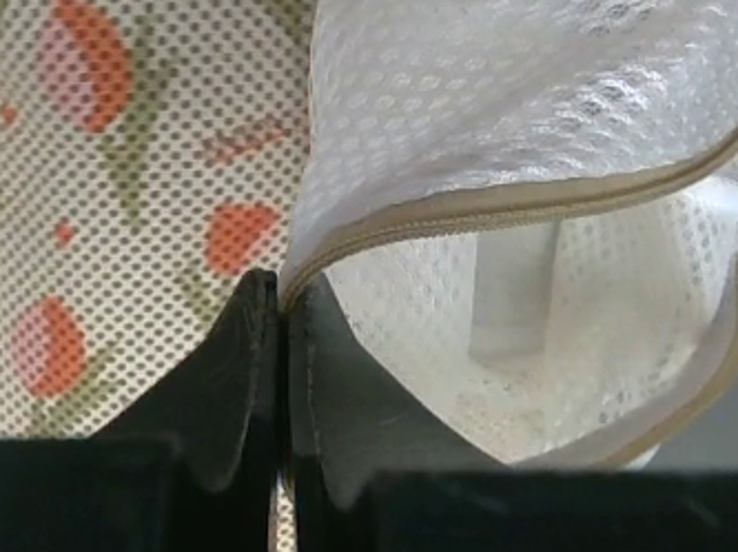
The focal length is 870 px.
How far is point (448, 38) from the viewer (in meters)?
0.154

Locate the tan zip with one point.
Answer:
(557, 202)

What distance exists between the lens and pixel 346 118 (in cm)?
14.5

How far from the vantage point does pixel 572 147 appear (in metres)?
0.162

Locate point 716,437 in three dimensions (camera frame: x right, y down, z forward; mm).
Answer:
(134, 61, 359)

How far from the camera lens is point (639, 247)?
196 millimetres

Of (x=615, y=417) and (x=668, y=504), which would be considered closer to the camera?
(x=668, y=504)

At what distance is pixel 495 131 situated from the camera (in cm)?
15.2

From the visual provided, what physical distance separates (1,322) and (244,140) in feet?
0.274

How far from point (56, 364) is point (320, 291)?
121 mm

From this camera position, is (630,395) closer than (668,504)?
No

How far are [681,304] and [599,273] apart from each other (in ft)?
0.071

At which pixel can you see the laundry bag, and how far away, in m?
(557,69), 0.161 m

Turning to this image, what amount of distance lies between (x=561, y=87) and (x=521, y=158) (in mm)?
18

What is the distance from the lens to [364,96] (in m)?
0.147

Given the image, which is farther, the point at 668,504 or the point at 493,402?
the point at 493,402

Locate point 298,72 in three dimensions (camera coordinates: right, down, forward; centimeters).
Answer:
(-1.7, -4.8, 20.1)

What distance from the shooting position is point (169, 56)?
0.187 metres

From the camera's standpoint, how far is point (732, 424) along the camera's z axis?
1.181 feet
